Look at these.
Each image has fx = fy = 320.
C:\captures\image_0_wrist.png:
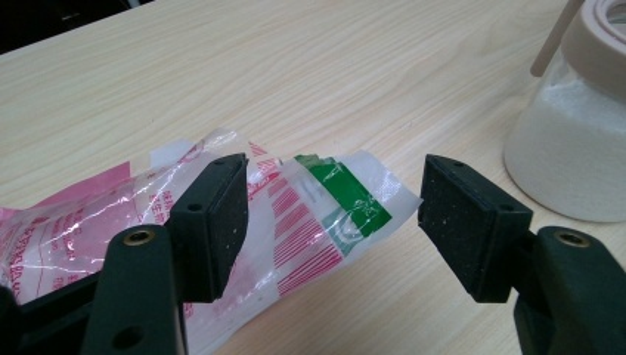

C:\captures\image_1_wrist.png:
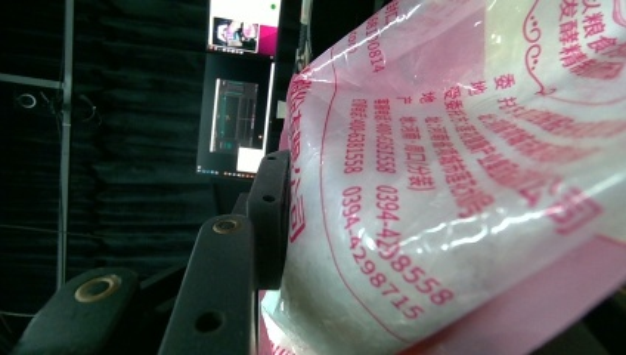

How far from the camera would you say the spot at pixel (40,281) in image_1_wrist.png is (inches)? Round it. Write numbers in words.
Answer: Eighty-eight inches.
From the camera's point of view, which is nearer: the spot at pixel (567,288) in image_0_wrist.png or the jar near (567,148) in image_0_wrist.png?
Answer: The spot at pixel (567,288) in image_0_wrist.png.
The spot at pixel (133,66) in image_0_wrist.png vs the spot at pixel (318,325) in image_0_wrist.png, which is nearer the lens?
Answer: The spot at pixel (318,325) in image_0_wrist.png.
